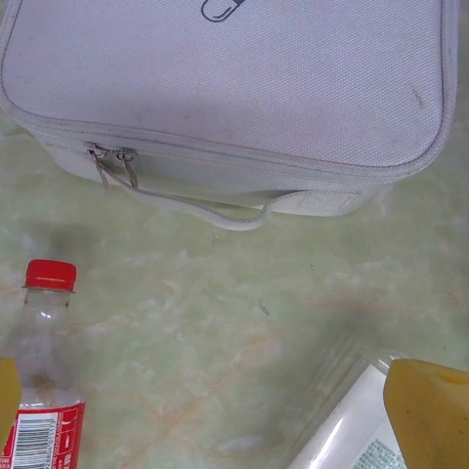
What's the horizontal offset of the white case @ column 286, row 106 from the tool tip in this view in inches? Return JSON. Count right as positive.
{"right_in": 1.7}
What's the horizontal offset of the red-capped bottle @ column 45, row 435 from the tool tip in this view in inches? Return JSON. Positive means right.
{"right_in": -3.3}
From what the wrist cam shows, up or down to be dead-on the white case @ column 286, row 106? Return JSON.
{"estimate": "up"}
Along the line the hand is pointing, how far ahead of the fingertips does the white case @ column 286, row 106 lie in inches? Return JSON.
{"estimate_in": 5.6}
